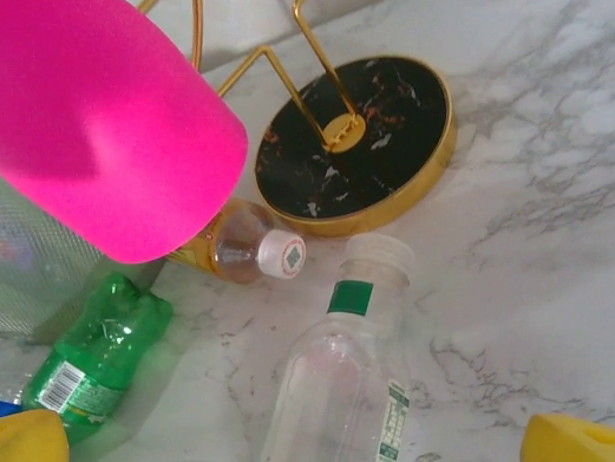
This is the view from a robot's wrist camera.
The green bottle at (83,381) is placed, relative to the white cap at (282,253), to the left in this shot.
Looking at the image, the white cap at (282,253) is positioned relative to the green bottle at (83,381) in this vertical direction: up.
